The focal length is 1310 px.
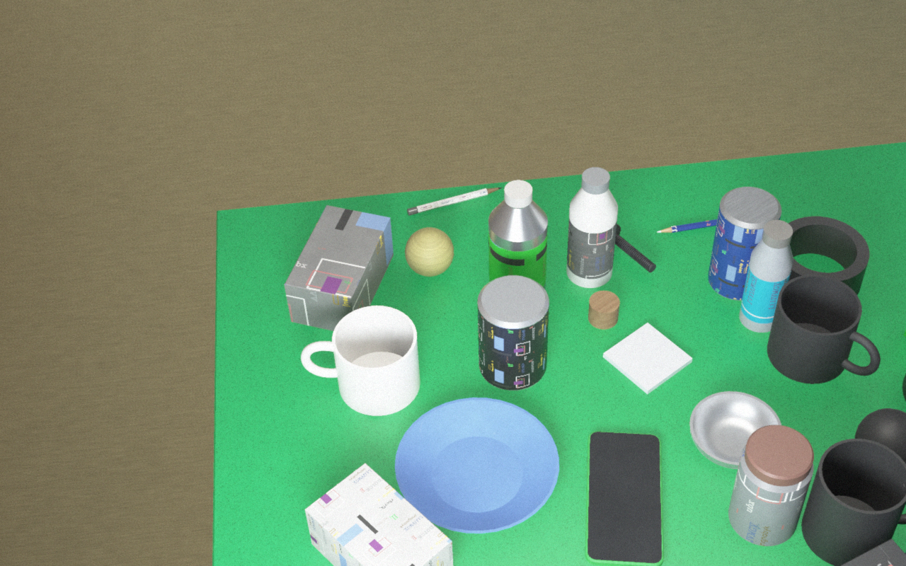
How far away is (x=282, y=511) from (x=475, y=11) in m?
1.825

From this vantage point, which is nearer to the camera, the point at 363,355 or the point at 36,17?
the point at 363,355

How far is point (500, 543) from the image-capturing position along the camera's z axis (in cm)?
127.8

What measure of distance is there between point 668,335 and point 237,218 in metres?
0.542

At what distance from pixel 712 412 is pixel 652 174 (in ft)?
1.255

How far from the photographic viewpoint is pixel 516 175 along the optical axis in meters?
2.547

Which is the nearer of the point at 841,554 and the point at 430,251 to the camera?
the point at 841,554

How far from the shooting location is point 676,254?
153.7cm

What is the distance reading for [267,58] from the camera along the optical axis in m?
2.823

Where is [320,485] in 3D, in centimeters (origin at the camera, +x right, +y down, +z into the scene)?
(-13.5, 20.6, 133.0)

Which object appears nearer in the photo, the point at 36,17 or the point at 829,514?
the point at 829,514

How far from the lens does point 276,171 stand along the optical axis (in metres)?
2.574

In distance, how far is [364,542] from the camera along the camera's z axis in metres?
1.210

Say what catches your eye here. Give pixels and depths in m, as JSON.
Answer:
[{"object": "bottle", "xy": [592, 230], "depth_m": 1.437}, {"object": "pencil", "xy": [451, 201], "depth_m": 1.600}]

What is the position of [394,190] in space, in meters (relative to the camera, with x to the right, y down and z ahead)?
(-0.113, -0.179, 2.527)

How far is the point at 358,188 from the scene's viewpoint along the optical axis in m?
2.534

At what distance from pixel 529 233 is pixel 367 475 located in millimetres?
326

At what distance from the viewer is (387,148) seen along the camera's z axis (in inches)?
102.79
